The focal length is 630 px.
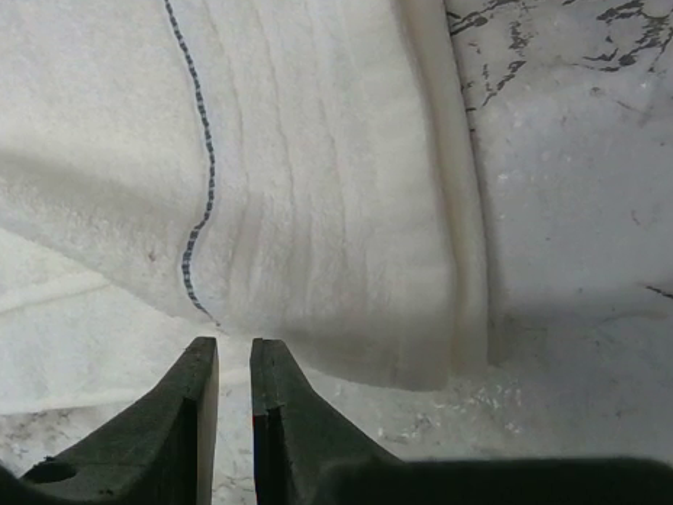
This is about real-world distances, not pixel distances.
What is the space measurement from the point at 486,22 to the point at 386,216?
48mm

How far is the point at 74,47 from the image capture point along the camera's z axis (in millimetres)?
196

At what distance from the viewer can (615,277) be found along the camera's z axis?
0.460 ft

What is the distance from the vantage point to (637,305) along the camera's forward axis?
0.456 feet

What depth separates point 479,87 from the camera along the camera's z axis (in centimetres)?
14.8

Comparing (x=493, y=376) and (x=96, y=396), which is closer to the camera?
(x=493, y=376)

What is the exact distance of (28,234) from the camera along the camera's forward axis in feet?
0.712

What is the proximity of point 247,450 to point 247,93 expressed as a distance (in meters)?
0.114

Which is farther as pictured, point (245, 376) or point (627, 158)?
point (245, 376)

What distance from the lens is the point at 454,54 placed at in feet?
0.491

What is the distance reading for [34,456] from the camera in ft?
0.897

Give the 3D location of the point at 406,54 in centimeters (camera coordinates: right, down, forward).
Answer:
(1.5, -4.4, 14.4)

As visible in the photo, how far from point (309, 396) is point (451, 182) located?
0.068m

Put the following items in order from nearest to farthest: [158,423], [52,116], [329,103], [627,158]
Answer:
1. [158,423]
2. [627,158]
3. [329,103]
4. [52,116]

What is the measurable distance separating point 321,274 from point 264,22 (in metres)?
0.066

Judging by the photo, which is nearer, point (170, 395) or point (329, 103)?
point (170, 395)

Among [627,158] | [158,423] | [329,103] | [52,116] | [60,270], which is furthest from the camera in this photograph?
[60,270]

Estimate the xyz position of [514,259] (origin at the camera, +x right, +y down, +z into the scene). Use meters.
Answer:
(0.040, 0.002, 0.150)

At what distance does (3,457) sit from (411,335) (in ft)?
0.780

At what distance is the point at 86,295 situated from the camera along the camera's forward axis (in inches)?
9.00

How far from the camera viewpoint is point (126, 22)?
0.183 m

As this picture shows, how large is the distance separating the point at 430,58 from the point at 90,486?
0.118 meters

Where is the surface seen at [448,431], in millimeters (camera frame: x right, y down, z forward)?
(29, 47, 166)
